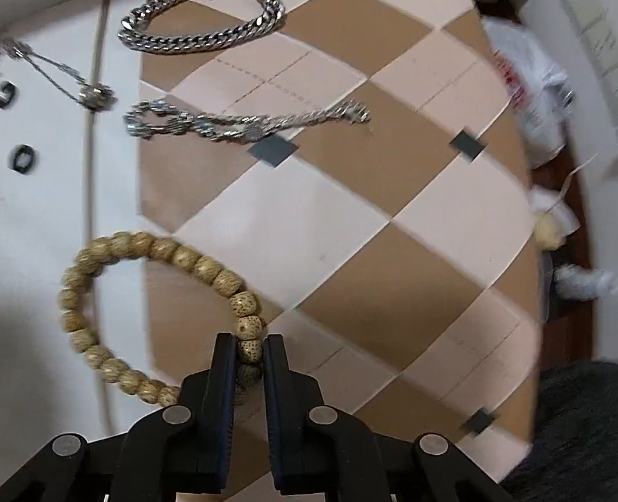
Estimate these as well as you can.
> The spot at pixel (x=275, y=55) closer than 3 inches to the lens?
No.
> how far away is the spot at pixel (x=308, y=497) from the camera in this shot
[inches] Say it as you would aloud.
Five inches.
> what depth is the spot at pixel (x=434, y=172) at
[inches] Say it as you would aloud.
Six inches.
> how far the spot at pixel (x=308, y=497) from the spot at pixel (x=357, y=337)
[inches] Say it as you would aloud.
Three inches.
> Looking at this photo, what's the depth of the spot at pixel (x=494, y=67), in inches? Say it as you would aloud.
Six inches.
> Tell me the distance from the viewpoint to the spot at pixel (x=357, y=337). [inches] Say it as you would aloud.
Five inches.
